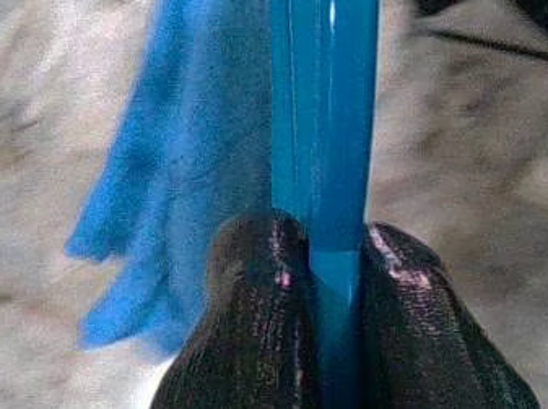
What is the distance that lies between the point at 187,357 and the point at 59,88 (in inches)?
46.73

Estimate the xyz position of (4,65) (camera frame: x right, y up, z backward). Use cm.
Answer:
(-49.6, 25.5, -120.9)

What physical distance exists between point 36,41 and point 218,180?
1217 mm

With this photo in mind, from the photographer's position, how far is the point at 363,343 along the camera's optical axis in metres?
0.07

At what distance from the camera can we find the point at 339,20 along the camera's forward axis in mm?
73

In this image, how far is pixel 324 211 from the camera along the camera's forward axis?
7.5 cm

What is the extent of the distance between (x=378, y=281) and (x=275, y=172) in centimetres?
6.8

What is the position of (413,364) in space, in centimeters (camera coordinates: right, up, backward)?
(1.3, -1.6, -6.4)

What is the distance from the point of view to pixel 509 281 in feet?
3.09

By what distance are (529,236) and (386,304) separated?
99.5 cm

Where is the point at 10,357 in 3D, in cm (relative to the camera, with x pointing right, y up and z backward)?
(-35.1, -20.4, -87.5)

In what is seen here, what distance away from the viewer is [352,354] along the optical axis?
0.246 ft

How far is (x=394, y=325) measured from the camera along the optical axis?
6.9cm

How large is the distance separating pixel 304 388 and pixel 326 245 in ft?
0.06

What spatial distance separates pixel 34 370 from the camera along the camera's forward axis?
0.86m

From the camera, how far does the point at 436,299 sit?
0.240ft

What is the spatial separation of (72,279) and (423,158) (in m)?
0.59

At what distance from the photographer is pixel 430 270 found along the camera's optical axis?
0.254 feet
